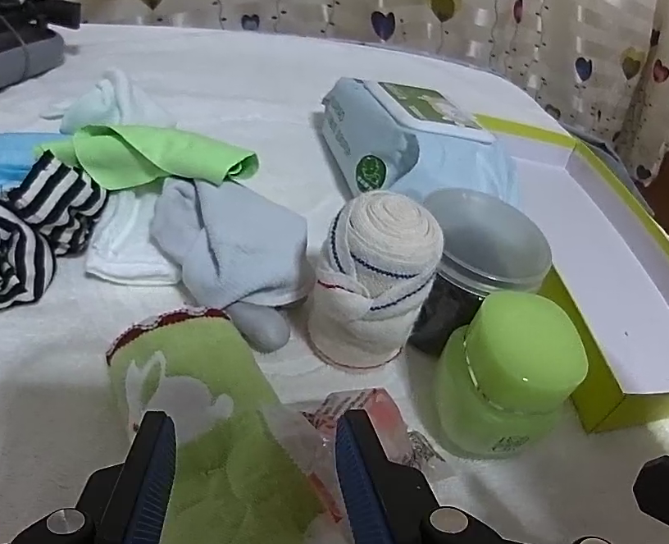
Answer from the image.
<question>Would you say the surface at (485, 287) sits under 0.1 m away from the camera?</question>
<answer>nope</answer>
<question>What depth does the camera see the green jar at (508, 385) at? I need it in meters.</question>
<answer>0.173 m</answer>
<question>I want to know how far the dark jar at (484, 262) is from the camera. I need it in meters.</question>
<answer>0.213 m</answer>
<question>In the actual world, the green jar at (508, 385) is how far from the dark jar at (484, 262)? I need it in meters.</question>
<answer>0.060 m</answer>
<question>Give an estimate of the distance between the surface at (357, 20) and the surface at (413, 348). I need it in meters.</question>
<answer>0.653 m</answer>
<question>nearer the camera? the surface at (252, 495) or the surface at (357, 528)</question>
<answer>the surface at (357, 528)</answer>
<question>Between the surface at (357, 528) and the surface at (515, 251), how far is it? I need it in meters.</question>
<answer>0.165 m</answer>
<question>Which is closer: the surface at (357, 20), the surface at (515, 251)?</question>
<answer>the surface at (515, 251)</answer>
